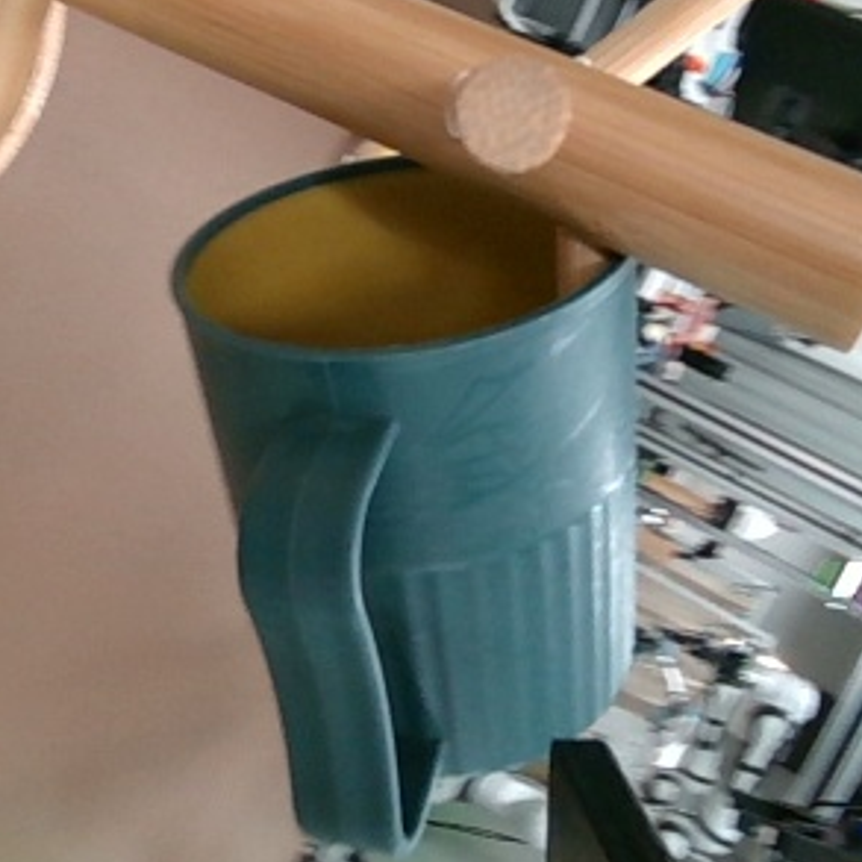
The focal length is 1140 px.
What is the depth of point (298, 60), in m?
0.18
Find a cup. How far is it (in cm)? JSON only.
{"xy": [419, 410], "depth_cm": 17.0}
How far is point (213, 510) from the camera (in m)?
0.83
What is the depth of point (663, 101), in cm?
16.6
